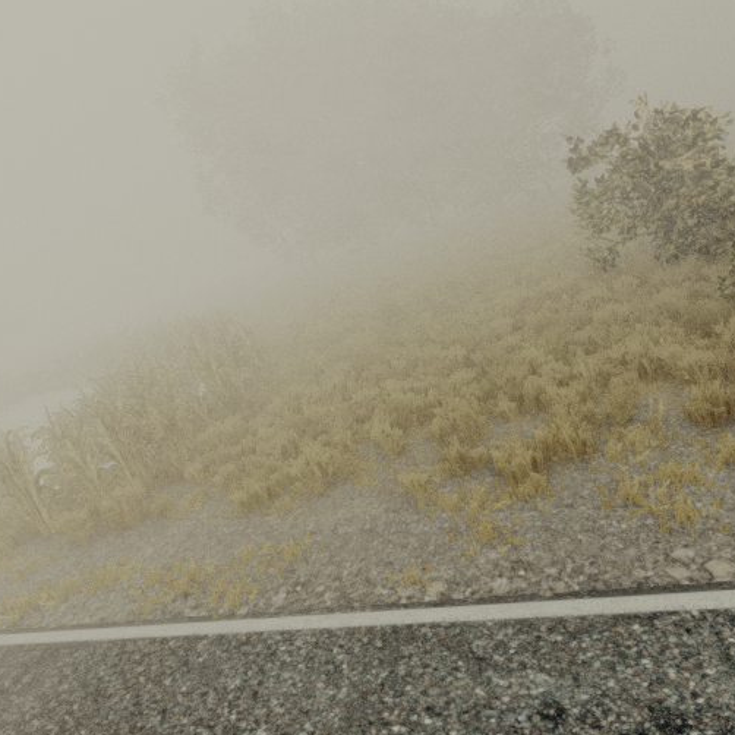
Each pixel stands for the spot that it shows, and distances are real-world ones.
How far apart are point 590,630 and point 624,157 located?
30.1 ft

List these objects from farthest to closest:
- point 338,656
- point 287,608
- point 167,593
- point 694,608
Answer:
point 167,593, point 287,608, point 338,656, point 694,608

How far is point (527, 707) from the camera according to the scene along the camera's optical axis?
324cm

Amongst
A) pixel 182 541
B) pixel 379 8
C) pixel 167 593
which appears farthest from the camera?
pixel 379 8

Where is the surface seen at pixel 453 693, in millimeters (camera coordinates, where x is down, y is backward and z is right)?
(2316, -3485, 605)

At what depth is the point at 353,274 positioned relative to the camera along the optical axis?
27.7m

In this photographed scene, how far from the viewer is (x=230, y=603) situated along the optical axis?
17.2ft

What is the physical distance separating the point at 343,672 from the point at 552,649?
1640 millimetres

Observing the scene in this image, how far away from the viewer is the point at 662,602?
367cm

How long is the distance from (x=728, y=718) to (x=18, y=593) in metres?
7.83

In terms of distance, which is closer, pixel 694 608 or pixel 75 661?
pixel 694 608

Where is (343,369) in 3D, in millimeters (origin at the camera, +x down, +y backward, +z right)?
(25, -11346, -601)

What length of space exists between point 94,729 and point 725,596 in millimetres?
5186

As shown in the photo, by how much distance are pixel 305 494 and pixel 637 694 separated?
4.66m

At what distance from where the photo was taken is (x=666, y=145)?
9885 mm

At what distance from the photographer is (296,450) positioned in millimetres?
8659

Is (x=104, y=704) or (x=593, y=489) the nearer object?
(x=104, y=704)

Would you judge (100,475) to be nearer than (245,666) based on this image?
No

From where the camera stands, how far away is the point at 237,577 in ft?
18.8

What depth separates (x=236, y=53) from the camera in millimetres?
30440

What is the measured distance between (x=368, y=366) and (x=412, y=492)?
4.73 m
